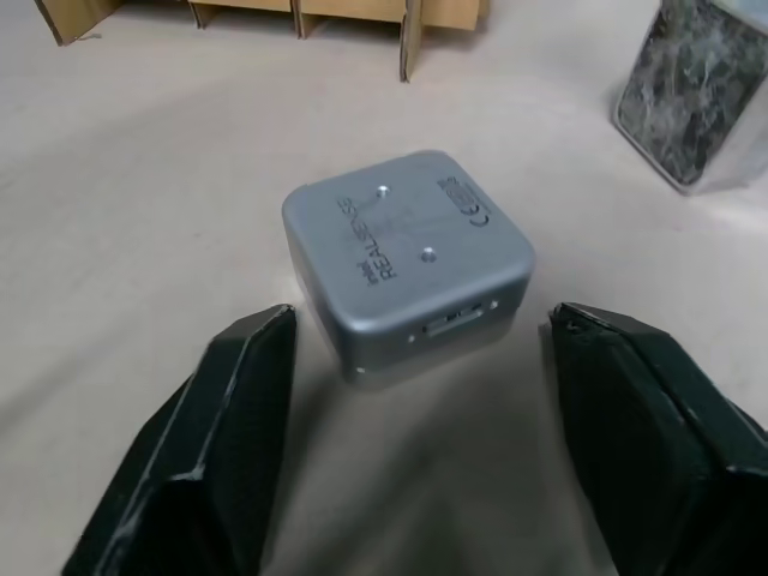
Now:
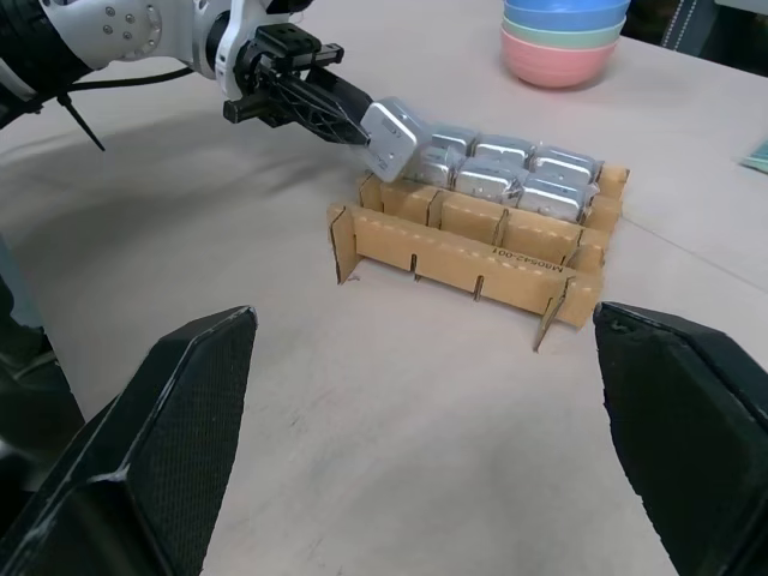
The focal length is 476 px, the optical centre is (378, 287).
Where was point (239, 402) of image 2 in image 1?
on the gripper
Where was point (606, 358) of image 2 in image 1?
on the gripper
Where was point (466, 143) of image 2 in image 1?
out of view
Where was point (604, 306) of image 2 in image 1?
on the gripper
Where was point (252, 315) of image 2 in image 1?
on the gripper
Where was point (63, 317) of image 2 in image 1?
out of view
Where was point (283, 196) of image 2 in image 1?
out of view
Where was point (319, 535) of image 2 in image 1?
out of view
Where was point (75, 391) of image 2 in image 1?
out of view
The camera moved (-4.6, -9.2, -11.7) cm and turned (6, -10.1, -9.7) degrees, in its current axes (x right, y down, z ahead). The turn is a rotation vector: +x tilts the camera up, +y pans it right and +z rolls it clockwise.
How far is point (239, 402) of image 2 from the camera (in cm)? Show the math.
In image 1: it moves with the camera, so can't triangulate
Estimated depth ≈ 9.1 cm
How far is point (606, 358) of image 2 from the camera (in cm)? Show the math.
In image 1: it moves with the camera, so can't triangulate
Estimated depth ≈ 9.4 cm
